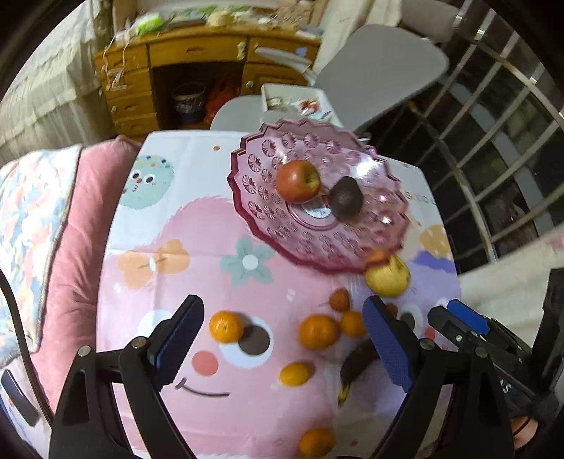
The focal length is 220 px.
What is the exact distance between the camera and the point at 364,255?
269 mm

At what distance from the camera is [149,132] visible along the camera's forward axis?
1046mm

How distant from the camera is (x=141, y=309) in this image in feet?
0.763

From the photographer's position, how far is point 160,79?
828 millimetres

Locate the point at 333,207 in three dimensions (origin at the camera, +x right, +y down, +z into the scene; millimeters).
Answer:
(78, -48, 312)

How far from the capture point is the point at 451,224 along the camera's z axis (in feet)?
1.595

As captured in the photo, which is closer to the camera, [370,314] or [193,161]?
[370,314]

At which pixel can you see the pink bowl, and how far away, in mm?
[261, 212], 282 mm

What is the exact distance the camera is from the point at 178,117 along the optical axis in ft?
3.821

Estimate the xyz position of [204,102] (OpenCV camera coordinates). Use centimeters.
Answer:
(-49.7, -89.8, 115.3)

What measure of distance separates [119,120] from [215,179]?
3.955 ft

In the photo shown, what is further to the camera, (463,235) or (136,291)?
(463,235)

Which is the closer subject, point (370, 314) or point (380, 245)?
point (370, 314)

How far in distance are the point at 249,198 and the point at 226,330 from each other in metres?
0.164

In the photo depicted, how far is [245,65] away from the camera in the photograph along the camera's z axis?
2.592ft

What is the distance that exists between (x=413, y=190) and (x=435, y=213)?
0.077 meters

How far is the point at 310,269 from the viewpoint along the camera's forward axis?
30.2 cm

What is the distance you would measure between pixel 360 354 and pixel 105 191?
658 millimetres
